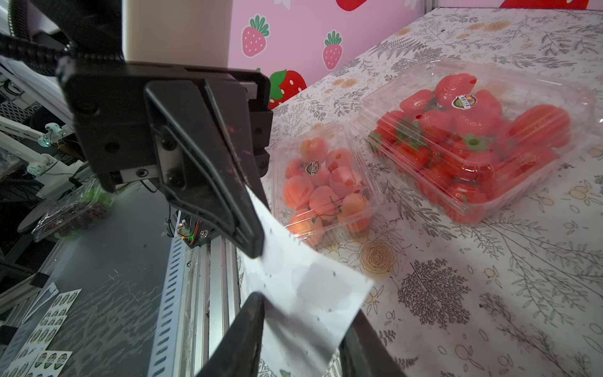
Tell me the sideways distance I'd have to cover to line up with the strawberry box at pixel (x=476, y=128). Reply in plain English.
Answer:
Maybe 19.1 cm right.
How much distance separates the camera from the strawberry box at pixel (x=476, y=128)? Reply in plain English.
Answer:
Roughly 22.7 cm.
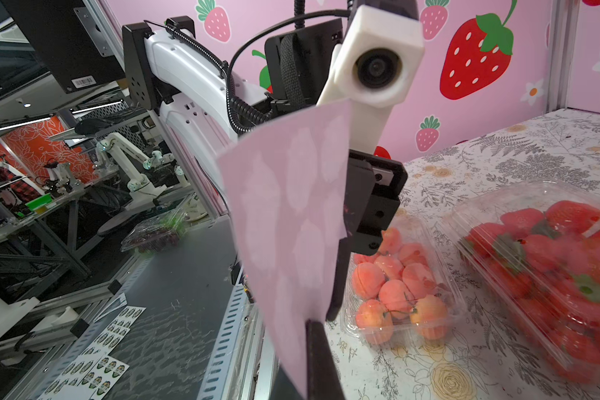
Tell me the sideways distance I'd have to cover to line up with the strawberry box at pixel (x=561, y=251). Reply in plain English.
Answer:
Maybe 26.9 cm right.
How much distance separates the camera from the strawberry box at pixel (x=561, y=251)? Reply in plain English.
Answer:
Roughly 25.6 cm.
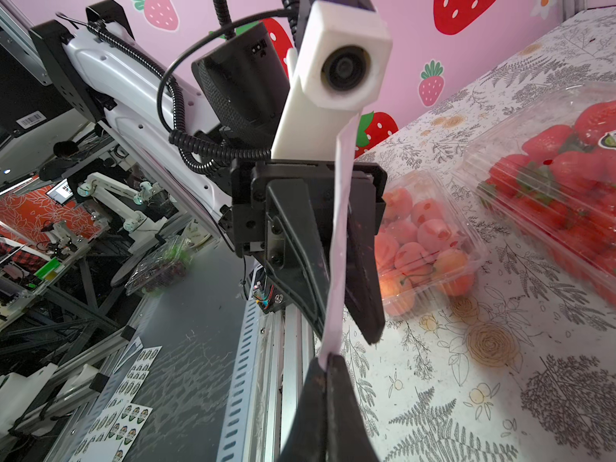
Tell me the sideways distance I'd have to cover to line up with the strawberry box at pixel (x=585, y=169). Reply in plain English.
Answer:
Maybe 22.2 cm right.
How much distance separates the camera from the strawberry box at pixel (x=585, y=169)? Reply in plain English.
Answer:
Roughly 22.2 cm.
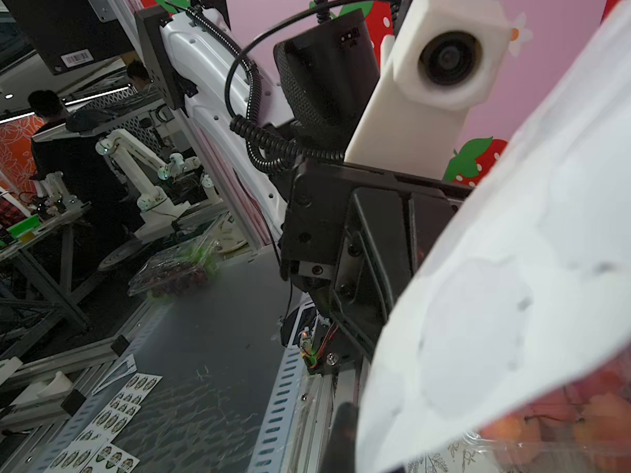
Tell me the sideways distance I'd have to cover to line up with the small fruit box at pixel (x=597, y=426). Reply in plain English.
Answer:
Maybe 16.2 cm right.
How much distance separates the camera from the small fruit box at pixel (x=597, y=426)? Reply in plain English.
Answer:
Roughly 24.1 cm.
